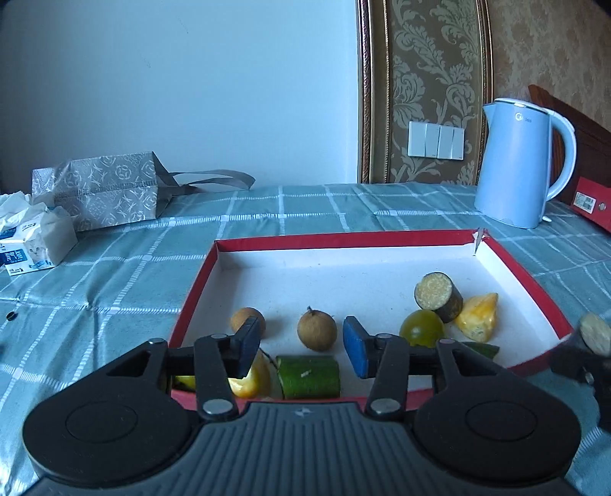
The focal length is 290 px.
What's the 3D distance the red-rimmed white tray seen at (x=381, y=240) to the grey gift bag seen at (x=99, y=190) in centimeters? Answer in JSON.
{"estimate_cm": 46.4}
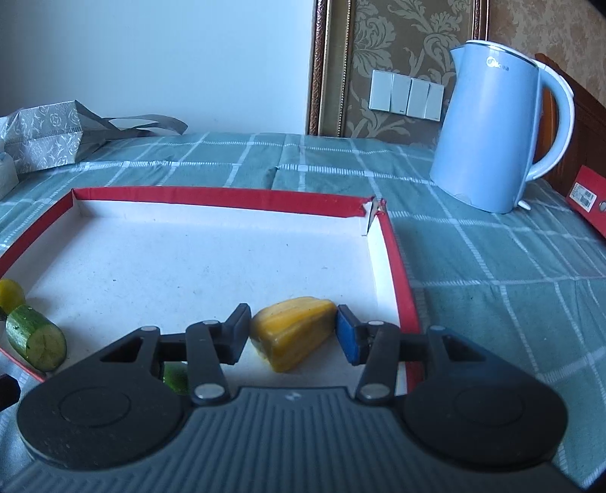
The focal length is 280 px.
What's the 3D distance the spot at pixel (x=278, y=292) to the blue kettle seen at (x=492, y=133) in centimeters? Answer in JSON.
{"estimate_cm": 33.2}
